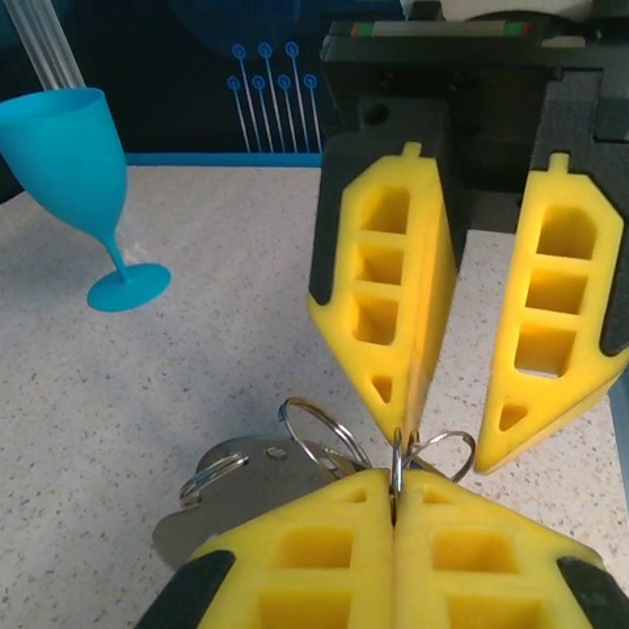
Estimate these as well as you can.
The in-plane displacement between the gripper axis and the blue goblet at pixel (x=57, y=140) amounts to 0.235m to the left and 0.021m up.
The forward offset of the blue goblet at pixel (x=57, y=140) from the gripper's fingertips along the tool axis is 0.293m.
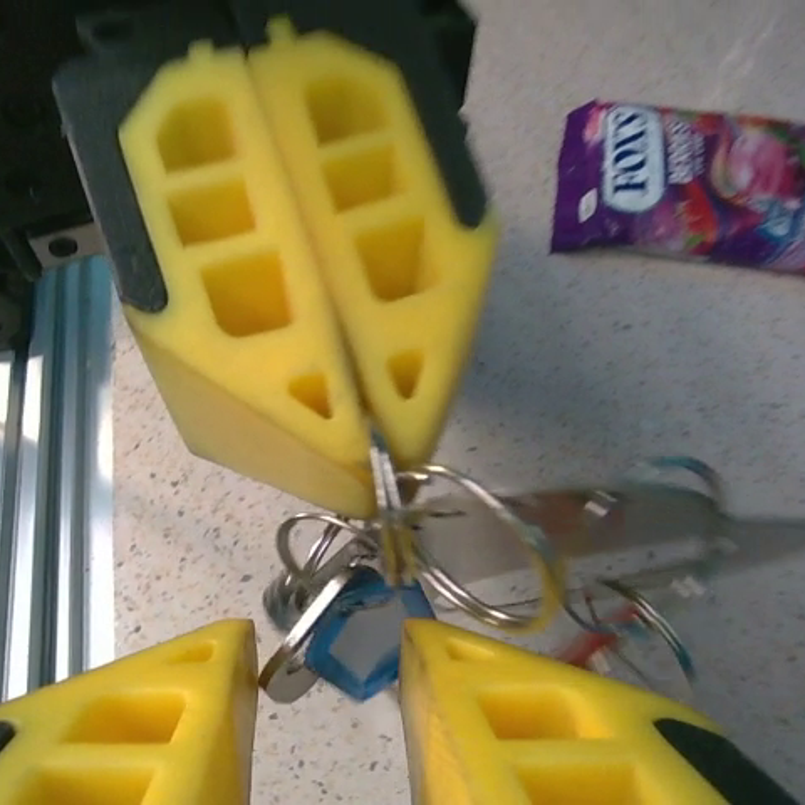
The in-plane displacement between the gripper axis and the purple snack packet at pixel (x=695, y=185) amounts to 0.223m to the right and 0.020m up.
The forward offset of the purple snack packet at pixel (x=695, y=185) from the gripper's fingertips along the tool axis is 0.343m.
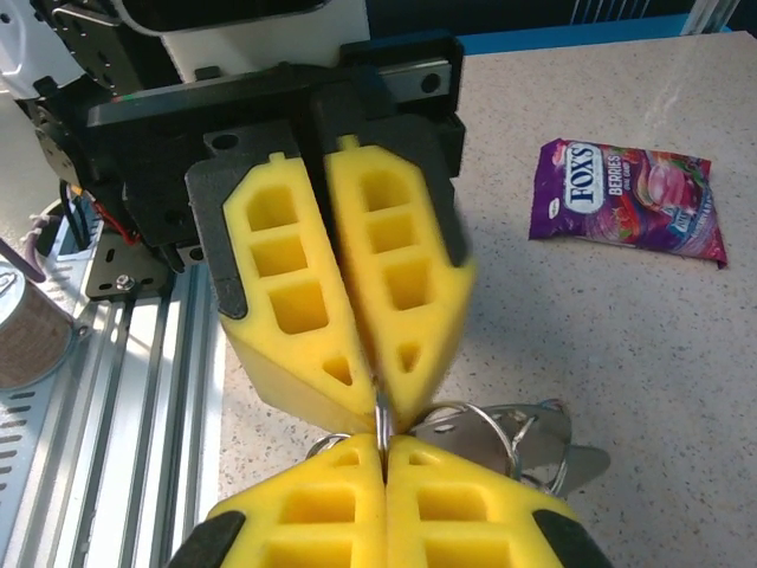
The forward offset of the purple snack packet at pixel (x=597, y=192) from the gripper's fingertips along the tool axis is 0.346m.
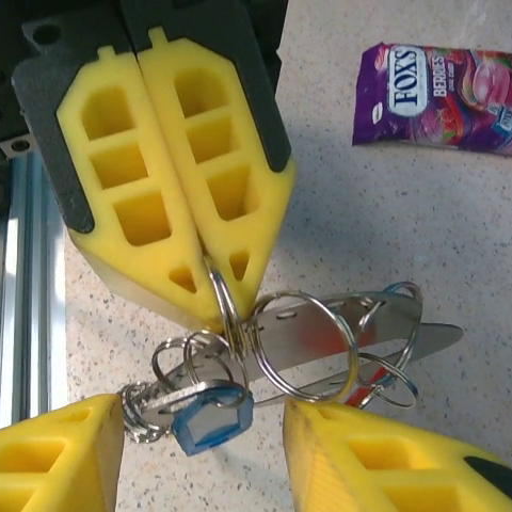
The forward offset of the purple sweet packet at pixel (x=468, y=100) from the gripper's fingertips along the tool axis is 0.329m.
